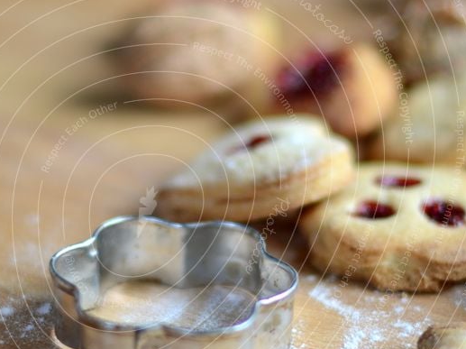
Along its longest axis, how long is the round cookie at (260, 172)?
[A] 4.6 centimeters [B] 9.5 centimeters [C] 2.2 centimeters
[A]
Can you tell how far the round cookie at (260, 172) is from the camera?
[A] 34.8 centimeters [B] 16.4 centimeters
[A]
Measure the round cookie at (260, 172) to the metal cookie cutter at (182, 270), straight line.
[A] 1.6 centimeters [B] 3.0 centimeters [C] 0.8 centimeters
[B]
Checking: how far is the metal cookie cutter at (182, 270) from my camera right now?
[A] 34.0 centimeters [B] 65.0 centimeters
[A]
